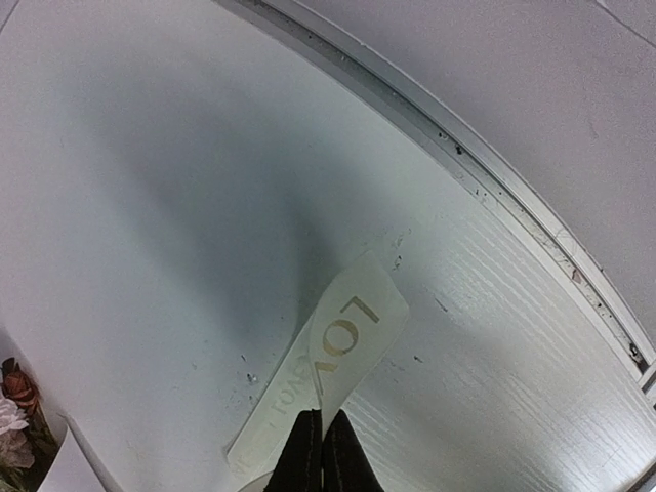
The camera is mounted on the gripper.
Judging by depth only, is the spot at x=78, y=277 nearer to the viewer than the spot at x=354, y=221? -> no
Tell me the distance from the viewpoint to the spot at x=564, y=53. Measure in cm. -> 14.6cm or so.
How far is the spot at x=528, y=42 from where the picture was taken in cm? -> It's roughly 15.0cm from the lens.
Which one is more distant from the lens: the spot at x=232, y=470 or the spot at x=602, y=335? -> It would be the spot at x=232, y=470.
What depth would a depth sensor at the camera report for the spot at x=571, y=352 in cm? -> Its depth is about 16.2cm.
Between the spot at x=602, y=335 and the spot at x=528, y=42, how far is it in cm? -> They're about 17.3cm apart.
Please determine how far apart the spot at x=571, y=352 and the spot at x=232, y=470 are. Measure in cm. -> It's about 22.9cm.
